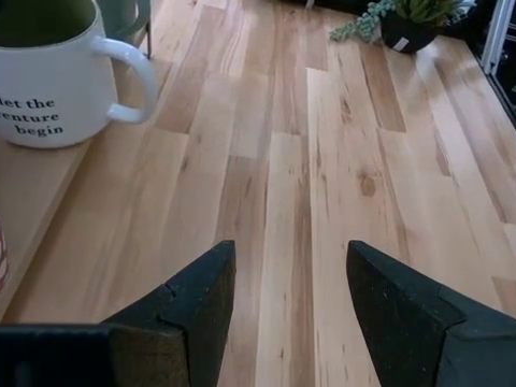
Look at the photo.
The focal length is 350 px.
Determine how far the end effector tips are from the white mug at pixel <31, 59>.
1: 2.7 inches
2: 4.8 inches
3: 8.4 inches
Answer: 3
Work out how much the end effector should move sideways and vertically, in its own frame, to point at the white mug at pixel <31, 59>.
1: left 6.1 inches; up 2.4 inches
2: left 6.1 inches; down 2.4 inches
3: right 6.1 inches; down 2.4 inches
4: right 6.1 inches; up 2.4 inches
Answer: 1
